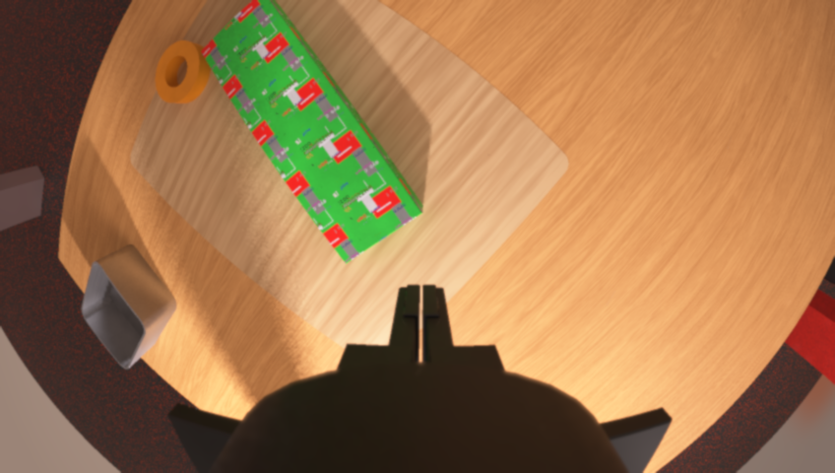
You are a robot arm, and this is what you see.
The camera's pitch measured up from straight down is 17°.
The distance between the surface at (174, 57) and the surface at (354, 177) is 23 cm.
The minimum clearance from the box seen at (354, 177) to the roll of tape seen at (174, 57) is 1 cm.
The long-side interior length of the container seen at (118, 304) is 13 cm.
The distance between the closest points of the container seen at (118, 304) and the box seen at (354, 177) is 24 cm.
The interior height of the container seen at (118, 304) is 6 cm.
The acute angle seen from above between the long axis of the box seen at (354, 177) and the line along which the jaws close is 55°.
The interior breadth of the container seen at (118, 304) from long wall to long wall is 10 cm.
